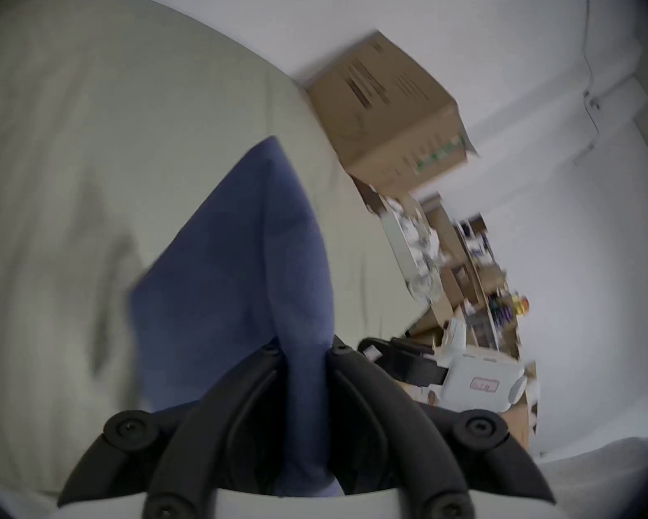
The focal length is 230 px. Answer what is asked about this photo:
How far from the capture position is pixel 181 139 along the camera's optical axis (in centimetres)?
29.2

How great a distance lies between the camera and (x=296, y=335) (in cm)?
9.5

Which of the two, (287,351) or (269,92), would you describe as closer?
(287,351)

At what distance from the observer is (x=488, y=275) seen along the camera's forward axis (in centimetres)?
231.8

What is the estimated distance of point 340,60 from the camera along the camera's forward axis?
0.85 meters

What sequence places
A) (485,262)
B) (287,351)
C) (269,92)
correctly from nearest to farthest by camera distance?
(287,351)
(269,92)
(485,262)

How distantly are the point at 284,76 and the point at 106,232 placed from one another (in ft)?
3.53

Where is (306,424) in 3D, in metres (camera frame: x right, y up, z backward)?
(-0.006, -0.068, -0.081)

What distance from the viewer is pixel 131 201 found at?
205mm

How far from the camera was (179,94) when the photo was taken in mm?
313

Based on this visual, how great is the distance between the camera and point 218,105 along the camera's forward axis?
0.40 metres

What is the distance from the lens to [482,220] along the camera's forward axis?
8.186ft

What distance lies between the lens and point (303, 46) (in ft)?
2.47

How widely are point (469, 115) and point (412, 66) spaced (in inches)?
46.48

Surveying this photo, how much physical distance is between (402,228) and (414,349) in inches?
26.98

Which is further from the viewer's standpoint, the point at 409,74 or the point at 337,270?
the point at 409,74

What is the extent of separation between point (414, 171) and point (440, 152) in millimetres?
151

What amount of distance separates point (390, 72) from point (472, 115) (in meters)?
1.24

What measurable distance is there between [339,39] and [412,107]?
1.760 feet

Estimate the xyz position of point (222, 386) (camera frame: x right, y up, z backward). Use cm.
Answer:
(-3.4, -4.5, -6.9)

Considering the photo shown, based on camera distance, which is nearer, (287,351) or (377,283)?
(287,351)

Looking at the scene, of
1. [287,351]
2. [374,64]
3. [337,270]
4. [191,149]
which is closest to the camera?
[287,351]

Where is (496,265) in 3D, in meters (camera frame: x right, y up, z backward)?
(2.159, -0.114, -2.441)
